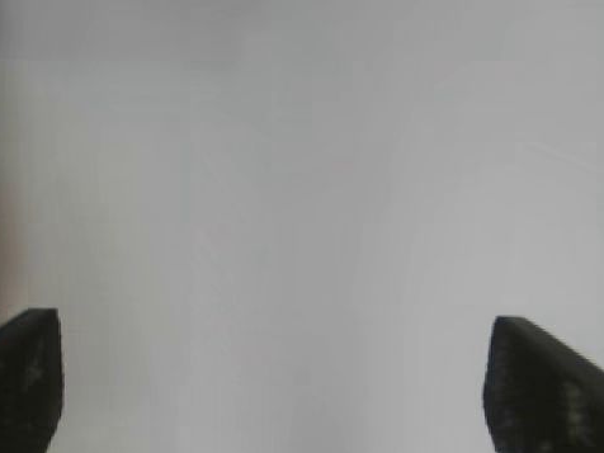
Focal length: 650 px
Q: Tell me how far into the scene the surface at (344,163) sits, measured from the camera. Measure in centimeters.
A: 31.2 cm.
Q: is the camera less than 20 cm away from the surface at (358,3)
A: No.
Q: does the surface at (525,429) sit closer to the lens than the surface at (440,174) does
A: Yes.
